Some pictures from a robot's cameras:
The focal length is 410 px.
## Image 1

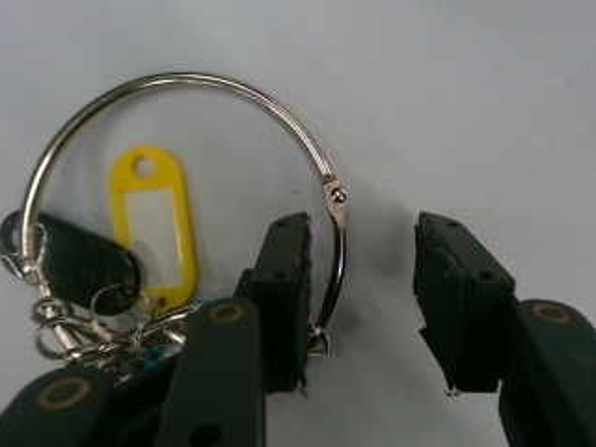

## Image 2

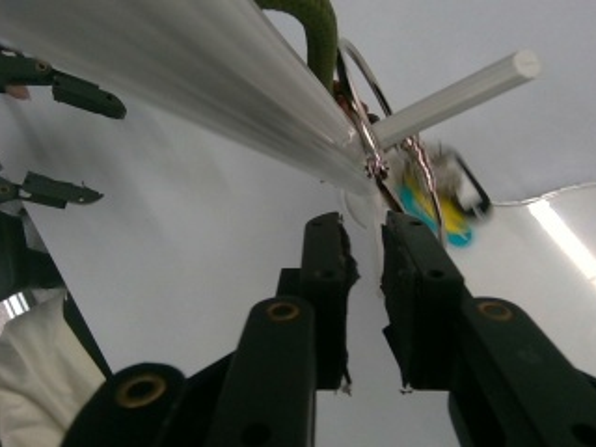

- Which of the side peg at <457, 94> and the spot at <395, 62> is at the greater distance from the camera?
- the spot at <395, 62>
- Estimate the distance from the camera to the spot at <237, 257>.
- 29.4 cm
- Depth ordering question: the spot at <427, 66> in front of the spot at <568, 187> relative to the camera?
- no
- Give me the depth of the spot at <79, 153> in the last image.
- 34.5 cm
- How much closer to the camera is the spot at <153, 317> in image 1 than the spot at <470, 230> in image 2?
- 11.5 cm
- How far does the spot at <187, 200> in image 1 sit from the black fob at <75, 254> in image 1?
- 3.6 cm
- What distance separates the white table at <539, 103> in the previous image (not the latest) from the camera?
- 10.8 cm
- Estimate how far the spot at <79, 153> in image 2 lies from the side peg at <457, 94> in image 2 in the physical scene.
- 33.3 cm
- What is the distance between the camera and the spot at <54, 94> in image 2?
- 24.2 cm
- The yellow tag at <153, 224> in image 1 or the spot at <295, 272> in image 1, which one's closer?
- the spot at <295, 272> in image 1
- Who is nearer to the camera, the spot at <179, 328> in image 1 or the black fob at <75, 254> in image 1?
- the spot at <179, 328> in image 1
